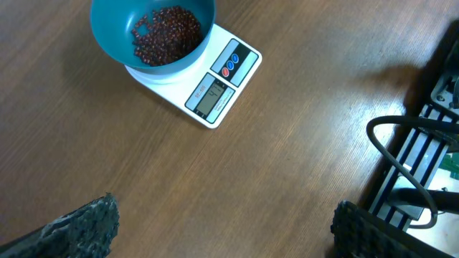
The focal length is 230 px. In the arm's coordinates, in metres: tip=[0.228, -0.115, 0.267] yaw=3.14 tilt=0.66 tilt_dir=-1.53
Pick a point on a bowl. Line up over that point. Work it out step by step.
Bowl: at (115, 13)
Going straight down, the gripper lands at: (235, 185)
Gap right in the picture ≈ -0.178 m
Gap up in the picture ≈ 0.252 m
Picture right, in the arm's axes = (cos(yaw), sin(yaw)) = (cos(3.14), sin(3.14)) = (-1.000, 0.002)
Picture up, in the arm's axes = (-sin(yaw), cos(yaw)) = (-0.002, -1.000)
Move = gap right · picture right + gap up · picture up = -0.178 · (-1.000, 0.002) + 0.252 · (-0.002, -1.000) = (0.177, -0.252) m
New position = tip + move = (0.228, -0.115) + (0.177, -0.252) = (0.405, -0.367) m
Length of the move = √(0.177² + (-0.252)²) = 0.308 m
Lined up to begin with (within 0.02 m)? 0.308 ≥ 0.02, so no
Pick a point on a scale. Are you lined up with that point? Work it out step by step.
Scale: at (203, 89)
Going straight down, the gripper lands at: (235, 185)
Gap right in the picture ≈ -0.052 m
Gap up in the picture ≈ 0.152 m
Picture right, in the arm's axes = (cos(yaw), sin(yaw)) = (cos(3.14), sin(3.14)) = (-1.000, 0.002)
Picture up, in the arm's axes = (-sin(yaw), cos(yaw)) = (-0.002, -1.000)
Move = gap right · picture right + gap up · picture up = -0.052 · (-1.000, 0.002) + 0.152 · (-0.002, -1.000) = (0.052, -0.152) m
New position = tip + move = (0.228, -0.115) + (0.052, -0.152) = (0.280, -0.267) m
Length of the move = √(0.052² + (-0.152)²) = 0.161 m
Lined up (within 0.02 m)? 0.161 ≥ 0.02, so no
